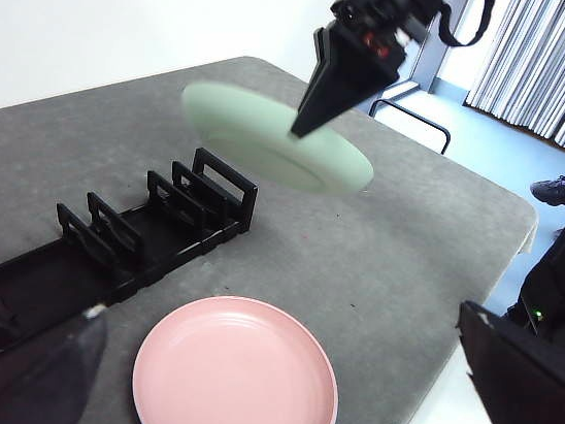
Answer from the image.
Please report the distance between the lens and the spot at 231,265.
63.1 cm
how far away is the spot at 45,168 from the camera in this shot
70.5 cm
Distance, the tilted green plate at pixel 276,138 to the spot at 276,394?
26.7 cm
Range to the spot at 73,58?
85.7 cm
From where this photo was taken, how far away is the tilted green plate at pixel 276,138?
41.2 cm
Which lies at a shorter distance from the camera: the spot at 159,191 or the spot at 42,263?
The spot at 42,263
